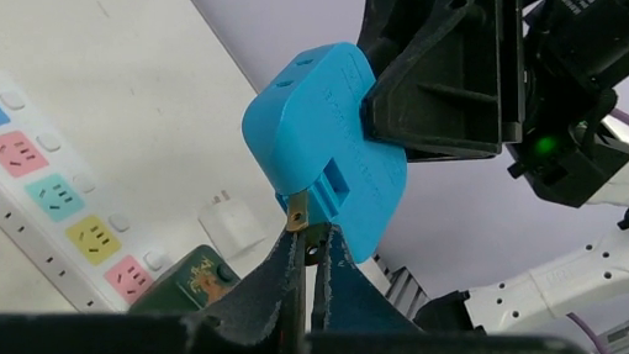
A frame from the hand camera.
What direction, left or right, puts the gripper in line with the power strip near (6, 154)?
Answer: Left.
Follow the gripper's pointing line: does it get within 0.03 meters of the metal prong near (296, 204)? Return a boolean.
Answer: True
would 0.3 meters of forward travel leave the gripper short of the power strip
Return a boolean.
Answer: False
